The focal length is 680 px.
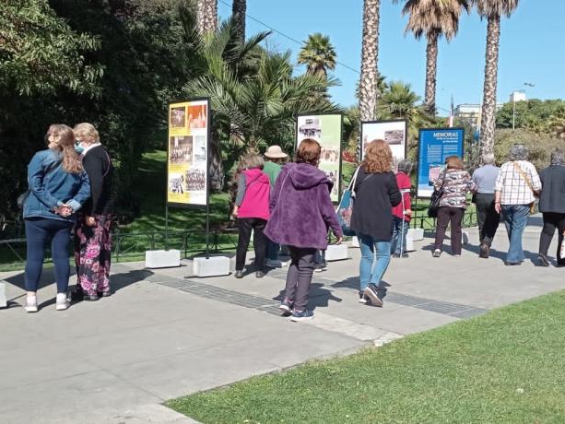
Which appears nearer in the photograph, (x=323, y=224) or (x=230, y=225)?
(x=323, y=224)

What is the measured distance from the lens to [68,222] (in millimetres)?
6806

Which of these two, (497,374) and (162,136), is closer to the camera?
(497,374)

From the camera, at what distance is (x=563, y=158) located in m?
10.1

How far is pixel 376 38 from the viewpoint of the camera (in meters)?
16.6

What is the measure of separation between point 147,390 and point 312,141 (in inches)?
118

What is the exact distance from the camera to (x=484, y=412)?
4.04 m

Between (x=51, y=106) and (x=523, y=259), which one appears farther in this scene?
(x=51, y=106)

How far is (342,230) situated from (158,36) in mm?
9809

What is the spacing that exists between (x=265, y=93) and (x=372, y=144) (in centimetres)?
670

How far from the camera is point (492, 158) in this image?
1160 cm

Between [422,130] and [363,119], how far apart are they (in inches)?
132

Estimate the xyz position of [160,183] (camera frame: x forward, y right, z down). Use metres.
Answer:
(25.25, -4.44, -1.03)

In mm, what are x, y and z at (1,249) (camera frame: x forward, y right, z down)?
(11947, -4797, 639)

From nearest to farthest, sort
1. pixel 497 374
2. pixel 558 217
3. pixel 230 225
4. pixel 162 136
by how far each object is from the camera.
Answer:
pixel 497 374 < pixel 558 217 < pixel 230 225 < pixel 162 136

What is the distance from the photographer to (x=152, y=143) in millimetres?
21869

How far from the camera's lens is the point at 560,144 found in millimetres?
53381

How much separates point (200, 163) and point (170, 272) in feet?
5.02

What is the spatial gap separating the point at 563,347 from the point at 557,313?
1.33 meters

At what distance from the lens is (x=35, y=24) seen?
1012 centimetres

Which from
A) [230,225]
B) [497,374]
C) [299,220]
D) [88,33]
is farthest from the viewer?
[230,225]

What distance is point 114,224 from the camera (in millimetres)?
15245

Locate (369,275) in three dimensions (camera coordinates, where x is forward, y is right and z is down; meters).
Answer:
(7.28, 0.93, 0.68)
